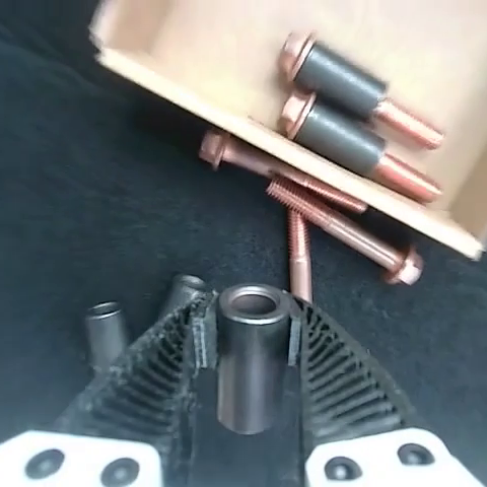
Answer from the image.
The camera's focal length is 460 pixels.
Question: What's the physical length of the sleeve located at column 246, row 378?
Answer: 42 millimeters

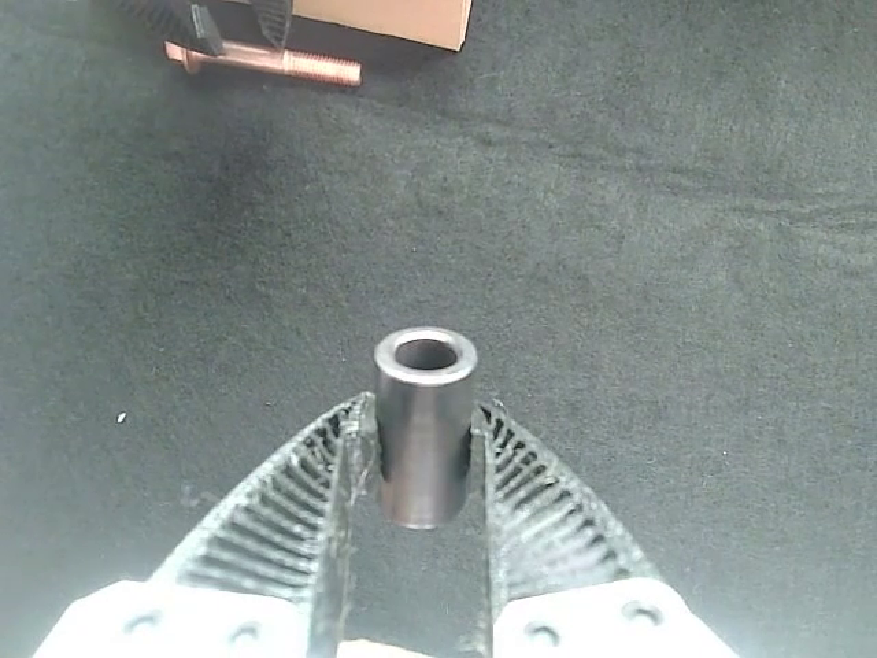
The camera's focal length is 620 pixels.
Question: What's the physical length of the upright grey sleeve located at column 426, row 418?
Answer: 41 millimeters

